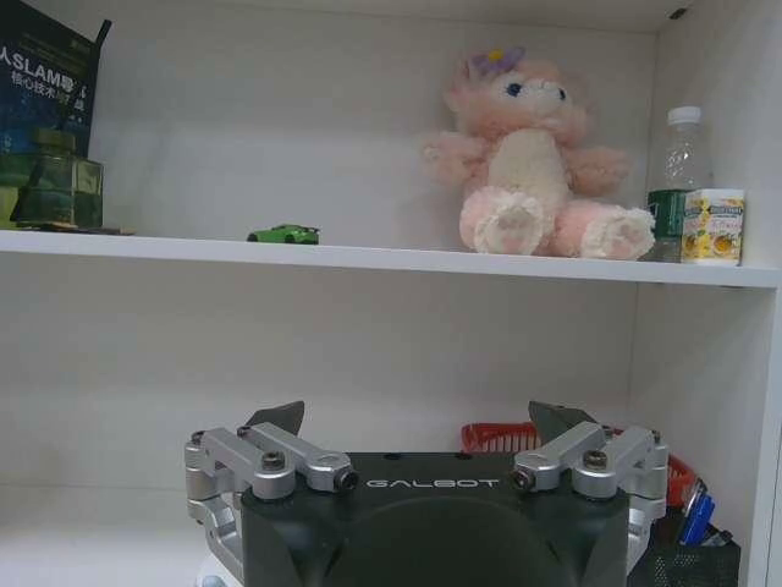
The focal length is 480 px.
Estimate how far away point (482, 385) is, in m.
0.69
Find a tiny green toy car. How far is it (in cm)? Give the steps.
Location: (286, 232)
Edges: (251, 232), (318, 235)
Apparent span = √((318 - 251)² + (235 - 232)²) = 67 px
True span ≈ 7.5 cm
Depth = focal length × true span / apparent span = 480 × 7.5 / 67 = 53.7 cm
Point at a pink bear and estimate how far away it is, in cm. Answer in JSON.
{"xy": [515, 158], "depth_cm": 55.1}
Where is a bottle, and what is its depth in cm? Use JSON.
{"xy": [686, 170], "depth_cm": 53.0}
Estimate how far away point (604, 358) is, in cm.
69.3
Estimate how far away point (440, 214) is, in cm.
66.7
